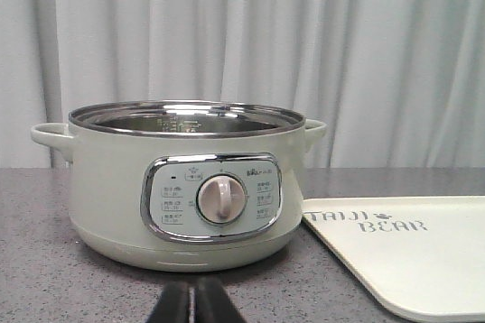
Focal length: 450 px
<question>In standard image coordinates, is the x value of the tray at [416, 250] less than half the image width?
A: yes
B: no</question>
<answer>B: no</answer>
<question>Would the tray at [416, 250] get closer to the centre if the camera's view shifted right?
A: no
B: yes</question>
<answer>B: yes</answer>
